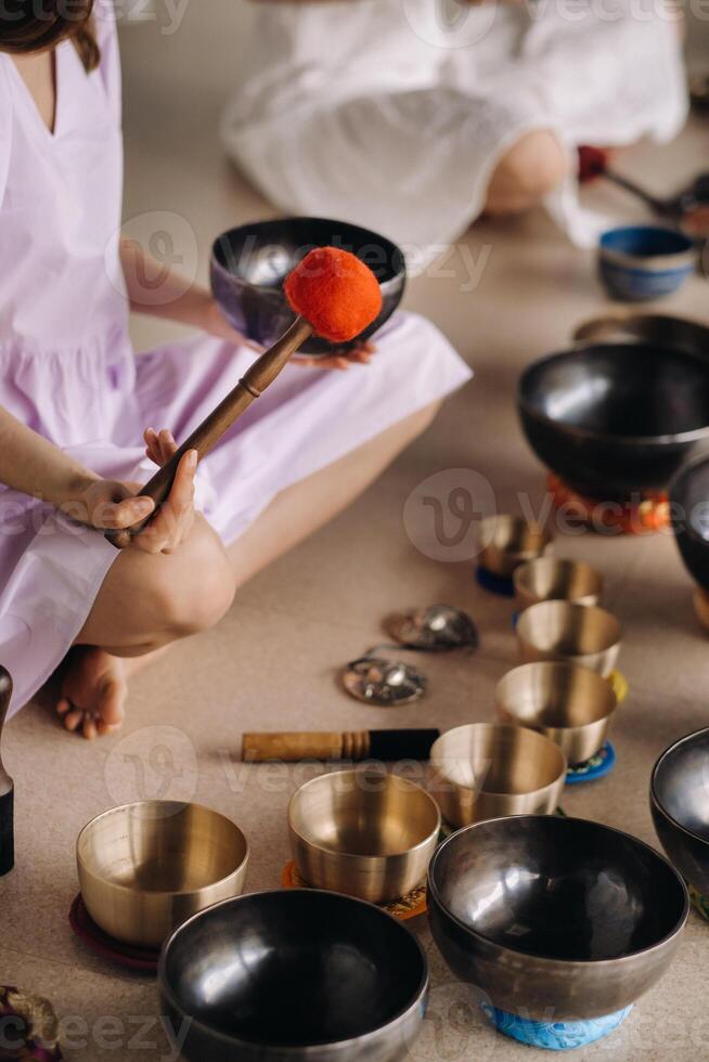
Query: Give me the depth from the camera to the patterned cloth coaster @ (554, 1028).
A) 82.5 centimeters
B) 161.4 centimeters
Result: B
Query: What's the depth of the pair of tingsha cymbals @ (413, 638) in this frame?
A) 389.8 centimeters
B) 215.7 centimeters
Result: B
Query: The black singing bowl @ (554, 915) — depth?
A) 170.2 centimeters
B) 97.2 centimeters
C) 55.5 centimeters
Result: A
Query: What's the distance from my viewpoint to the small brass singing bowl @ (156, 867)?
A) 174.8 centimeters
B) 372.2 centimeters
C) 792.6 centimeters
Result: A
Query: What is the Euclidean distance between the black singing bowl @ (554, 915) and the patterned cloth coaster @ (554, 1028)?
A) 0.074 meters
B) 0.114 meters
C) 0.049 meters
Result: B
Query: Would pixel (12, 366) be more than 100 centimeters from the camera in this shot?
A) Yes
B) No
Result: A
